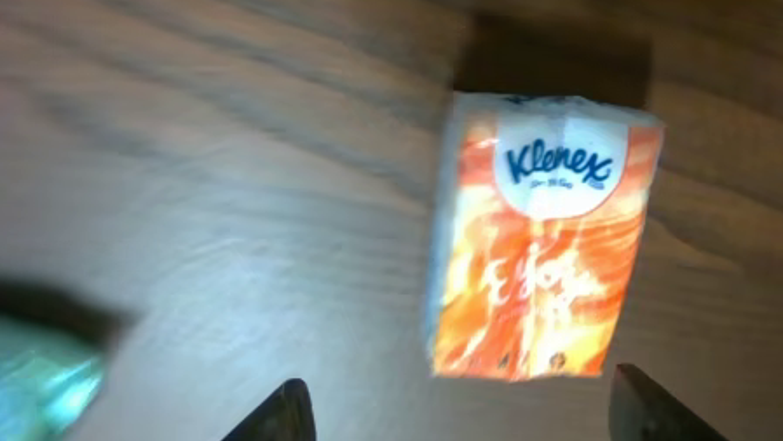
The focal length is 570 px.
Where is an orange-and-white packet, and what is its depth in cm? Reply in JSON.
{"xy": [548, 157], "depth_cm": 13.3}
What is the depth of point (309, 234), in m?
0.165
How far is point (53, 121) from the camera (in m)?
0.145
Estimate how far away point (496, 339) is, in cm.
14.9
